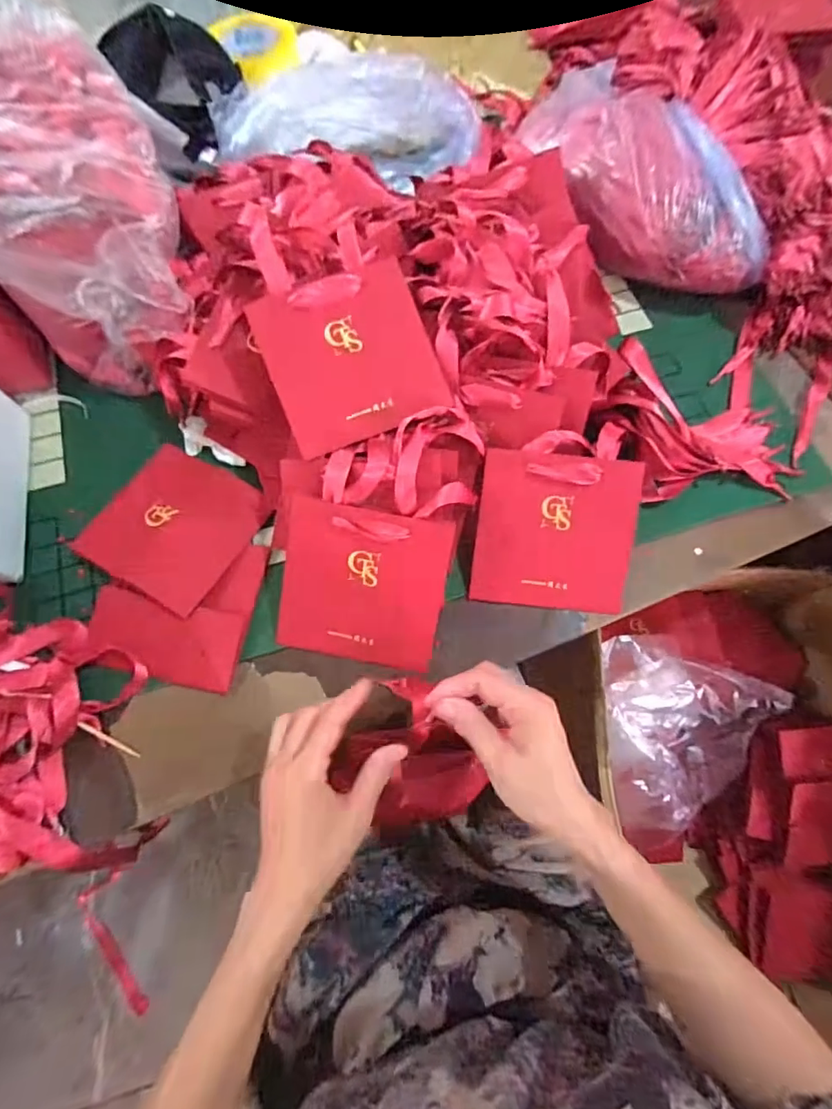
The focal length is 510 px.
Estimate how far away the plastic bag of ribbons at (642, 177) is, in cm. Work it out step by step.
Edges: (573, 68), (723, 294)
Physical size ≈ 30.2 cm
Size in pixels = sqrt((723 - 573)^2 + (294 - 68)^2) = 271 px
Distance = focal length * physical size / size in pixels = 510 * 30.2 / 271 = 56.8 cm
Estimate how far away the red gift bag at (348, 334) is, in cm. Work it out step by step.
Edges: (262, 209), (358, 442)
Physical size ≈ 22.0 cm
Size in pixels = sqrt((358 - 262)^2 + (442 - 209)^2) = 252 px
Distance = focal length * physical size / size in pixels = 510 * 22.0 / 252 = 44.5 cm
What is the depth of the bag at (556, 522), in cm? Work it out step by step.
Edges: (556, 430), (556, 609)
Physical size ≈ 16.5 cm
Size in pixels = 609 - 430 = 179 px
Distance = focal length * physical size / size in pixels = 510 * 16.5 / 179 = 47.0 cm
